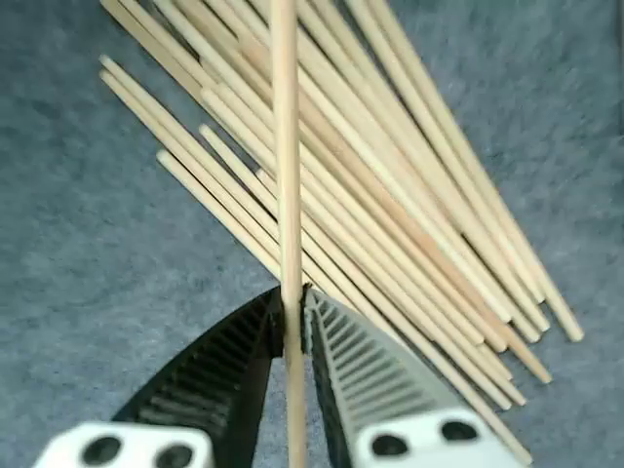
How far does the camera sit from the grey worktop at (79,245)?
About 20.5 cm from the camera.

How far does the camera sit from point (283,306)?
About 12.9 cm from the camera.

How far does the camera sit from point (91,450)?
About 7.2 cm from the camera.

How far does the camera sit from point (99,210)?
About 19.8 cm from the camera.

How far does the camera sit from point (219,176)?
About 18.3 cm from the camera.

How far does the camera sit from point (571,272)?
About 19.1 cm from the camera.

